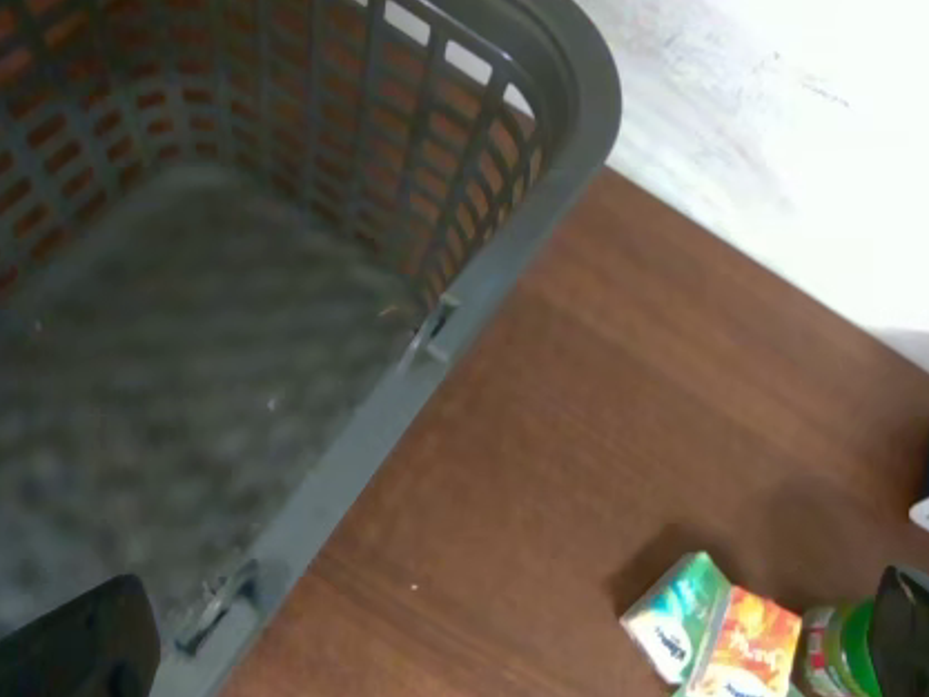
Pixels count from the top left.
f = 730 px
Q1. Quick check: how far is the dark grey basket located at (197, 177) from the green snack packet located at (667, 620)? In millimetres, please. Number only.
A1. 441

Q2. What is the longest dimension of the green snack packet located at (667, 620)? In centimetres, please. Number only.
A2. 7.2

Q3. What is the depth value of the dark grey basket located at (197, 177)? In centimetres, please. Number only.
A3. 50.4

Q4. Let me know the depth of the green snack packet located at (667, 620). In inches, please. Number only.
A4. 18.6

